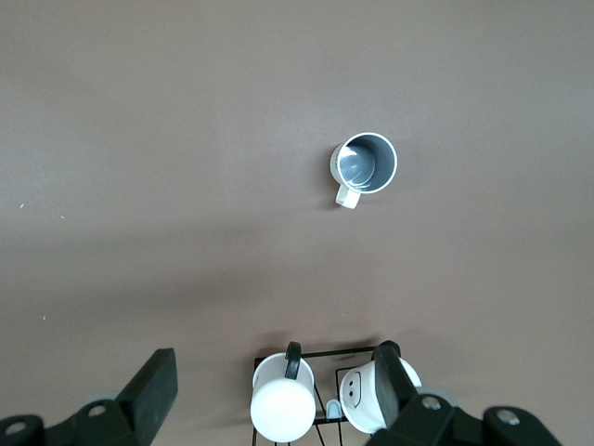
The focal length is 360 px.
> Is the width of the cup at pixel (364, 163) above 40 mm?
yes
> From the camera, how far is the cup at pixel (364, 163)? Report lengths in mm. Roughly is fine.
582 mm
